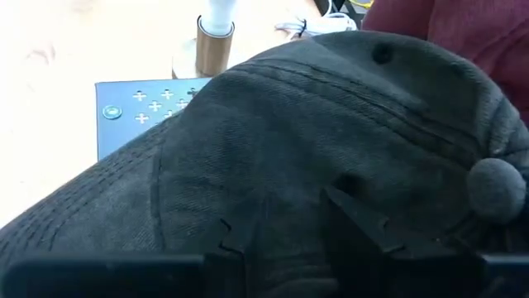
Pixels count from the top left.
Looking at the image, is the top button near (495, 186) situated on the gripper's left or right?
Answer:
Right.
